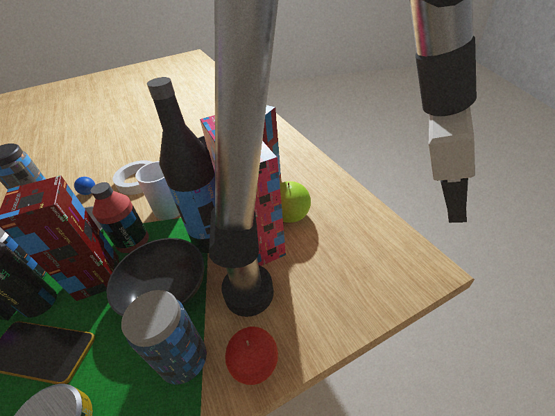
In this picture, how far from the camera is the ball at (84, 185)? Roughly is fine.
692 mm
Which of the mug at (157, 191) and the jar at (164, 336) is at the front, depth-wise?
The jar
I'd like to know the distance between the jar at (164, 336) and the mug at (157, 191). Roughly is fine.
330 mm
